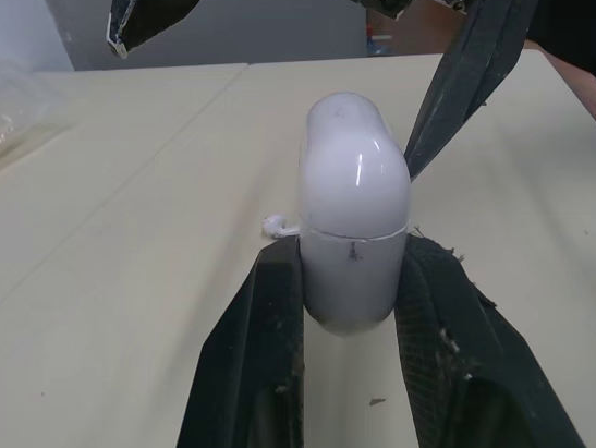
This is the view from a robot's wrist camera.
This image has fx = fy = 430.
Input: Would you say the spot at 253,318 sits under 3 cm away from the camera? Return a boolean.
Output: False
Input: Would you say the spot at 362,410 sits under 9 cm away from the camera? Return a boolean.
Output: False
Input: Would you say the spot at 121,4 sits under 6.1 cm away from the camera? Return a boolean.
Output: False
Input: Would you say the spot at 160,21 sits under 20 cm away from the camera? Return a boolean.
Output: True
Input: Would you say the spot at 134,383 sits under 9.7 cm away from the camera? Return a boolean.
Output: False
Input: Would you say the spot at 290,336 sits under 4.6 cm away from the camera? Return a boolean.
Output: False
Input: Give me the range from the camera to the spot at 337,418. (in centimeters)
Output: 17
Input: Length of the straight line joining the spot at 290,336 and the spot at 121,4? (in centimeters)
Output: 9
